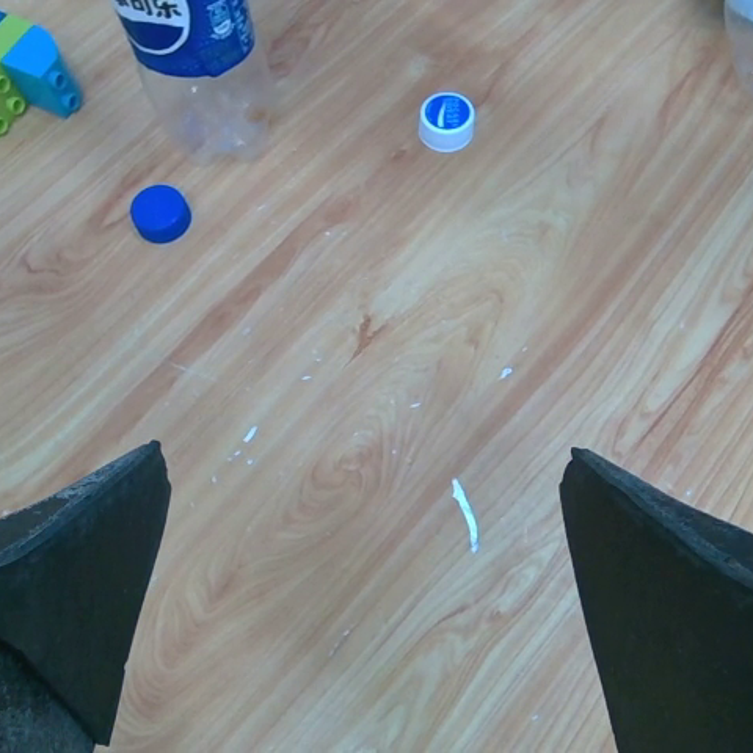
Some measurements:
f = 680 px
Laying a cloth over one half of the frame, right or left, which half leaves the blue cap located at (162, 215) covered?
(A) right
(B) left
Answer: B
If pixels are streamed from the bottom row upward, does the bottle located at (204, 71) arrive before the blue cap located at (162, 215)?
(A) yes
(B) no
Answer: B
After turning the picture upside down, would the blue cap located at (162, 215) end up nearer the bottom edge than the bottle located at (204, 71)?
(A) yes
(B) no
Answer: B
